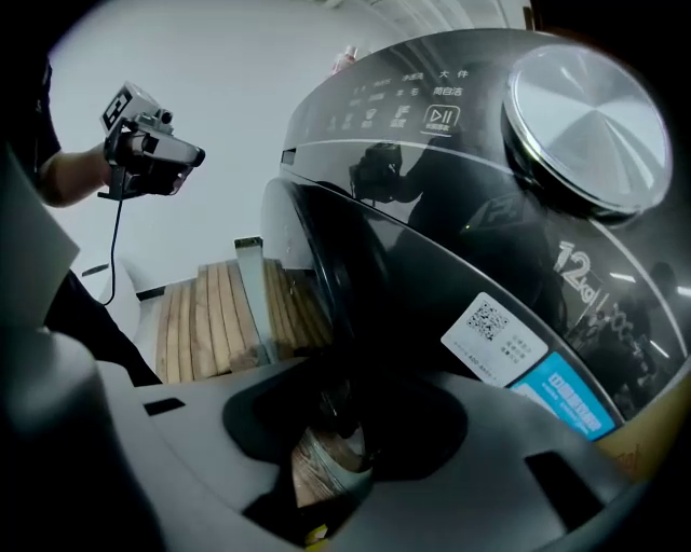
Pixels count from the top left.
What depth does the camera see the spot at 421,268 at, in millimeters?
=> 79
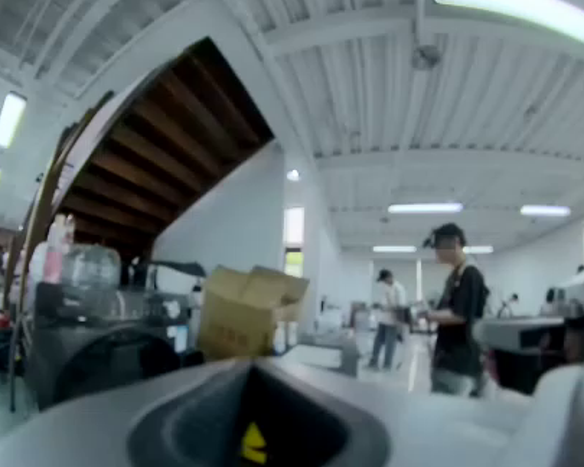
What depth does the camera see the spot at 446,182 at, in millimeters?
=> 3161
